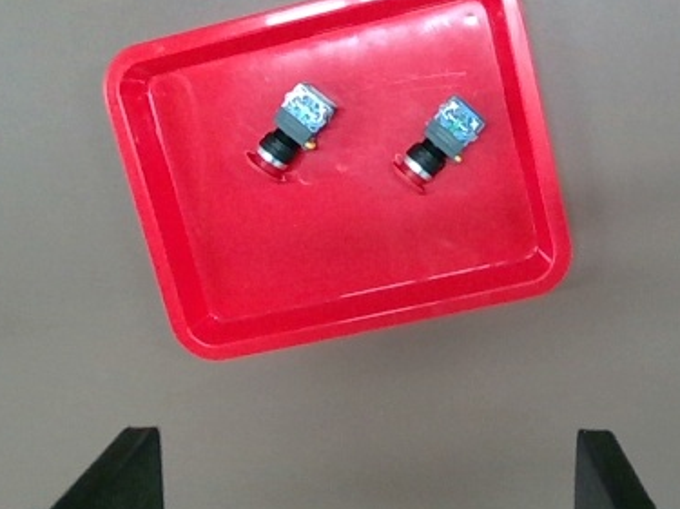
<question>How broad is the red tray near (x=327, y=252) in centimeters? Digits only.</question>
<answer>32.8</answer>
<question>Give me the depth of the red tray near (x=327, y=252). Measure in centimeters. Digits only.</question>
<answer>58.6</answer>
